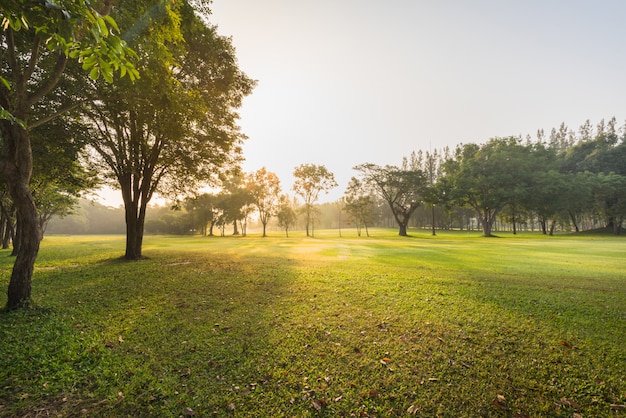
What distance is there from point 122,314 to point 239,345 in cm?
382

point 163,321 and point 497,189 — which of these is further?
point 497,189

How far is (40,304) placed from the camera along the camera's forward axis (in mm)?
7039

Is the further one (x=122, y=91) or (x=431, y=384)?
(x=122, y=91)

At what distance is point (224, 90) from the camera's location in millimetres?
15133

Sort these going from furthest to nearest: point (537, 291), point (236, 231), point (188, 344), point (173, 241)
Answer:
1. point (236, 231)
2. point (173, 241)
3. point (537, 291)
4. point (188, 344)

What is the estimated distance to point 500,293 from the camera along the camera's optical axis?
27.2ft

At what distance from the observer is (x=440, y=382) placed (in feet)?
13.3

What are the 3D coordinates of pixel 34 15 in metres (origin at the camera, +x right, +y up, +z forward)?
(-3.32, 2.31, 3.04)

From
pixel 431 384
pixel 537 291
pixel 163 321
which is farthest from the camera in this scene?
pixel 537 291

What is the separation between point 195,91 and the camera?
9922 millimetres

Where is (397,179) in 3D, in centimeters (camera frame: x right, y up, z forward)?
(1897, 662, 5728)

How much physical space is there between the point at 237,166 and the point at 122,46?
57.3 feet

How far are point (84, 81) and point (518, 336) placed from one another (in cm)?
1716

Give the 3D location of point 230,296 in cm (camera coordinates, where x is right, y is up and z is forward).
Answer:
(-270, -287, 836)

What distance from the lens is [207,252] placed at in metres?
21.4

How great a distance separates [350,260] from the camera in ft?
52.6

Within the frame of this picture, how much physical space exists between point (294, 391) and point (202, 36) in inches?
645

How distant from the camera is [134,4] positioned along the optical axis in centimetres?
798

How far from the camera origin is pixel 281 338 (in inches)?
213

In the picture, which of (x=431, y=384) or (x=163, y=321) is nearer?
(x=431, y=384)

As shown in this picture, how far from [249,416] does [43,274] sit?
43.4 ft

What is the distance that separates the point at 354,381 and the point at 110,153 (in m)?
18.6
